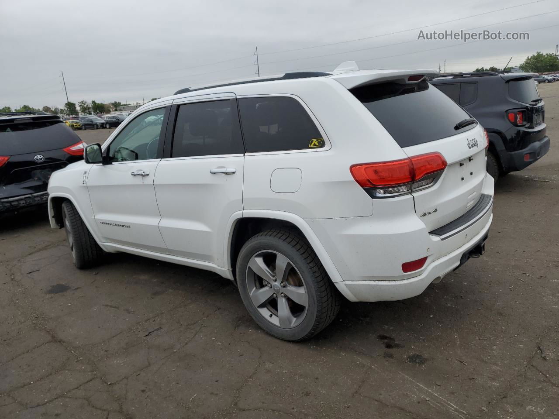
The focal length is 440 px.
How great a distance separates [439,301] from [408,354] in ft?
2.71

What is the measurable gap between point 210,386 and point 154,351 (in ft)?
2.18

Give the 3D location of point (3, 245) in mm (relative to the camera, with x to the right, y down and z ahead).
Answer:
(-3895, 509, 6273)

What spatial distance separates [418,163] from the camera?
261cm

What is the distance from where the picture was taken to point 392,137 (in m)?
2.68

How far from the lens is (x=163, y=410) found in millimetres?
2627

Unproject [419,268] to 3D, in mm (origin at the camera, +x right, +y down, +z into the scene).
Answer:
(836, 352, 2660)

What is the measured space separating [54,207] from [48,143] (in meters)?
2.16

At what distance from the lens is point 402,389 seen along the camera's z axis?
2621 millimetres

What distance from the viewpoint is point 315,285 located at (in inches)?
113

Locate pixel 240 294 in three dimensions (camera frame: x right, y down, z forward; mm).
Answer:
(-319, 694, 3629)

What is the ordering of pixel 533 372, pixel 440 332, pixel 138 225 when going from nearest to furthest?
1. pixel 533 372
2. pixel 440 332
3. pixel 138 225

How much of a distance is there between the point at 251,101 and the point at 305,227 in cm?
107

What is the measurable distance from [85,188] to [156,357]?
2211 millimetres

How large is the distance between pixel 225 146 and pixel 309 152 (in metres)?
0.79

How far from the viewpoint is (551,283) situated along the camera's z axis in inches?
149

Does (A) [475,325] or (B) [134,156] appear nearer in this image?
(A) [475,325]

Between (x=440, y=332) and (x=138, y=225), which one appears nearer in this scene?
(x=440, y=332)

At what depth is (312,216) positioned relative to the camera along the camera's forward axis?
276cm

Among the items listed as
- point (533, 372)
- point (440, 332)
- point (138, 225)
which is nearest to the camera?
point (533, 372)

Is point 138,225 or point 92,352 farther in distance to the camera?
point 138,225

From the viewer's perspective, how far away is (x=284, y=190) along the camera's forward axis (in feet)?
9.43

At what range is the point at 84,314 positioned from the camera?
3.95 m
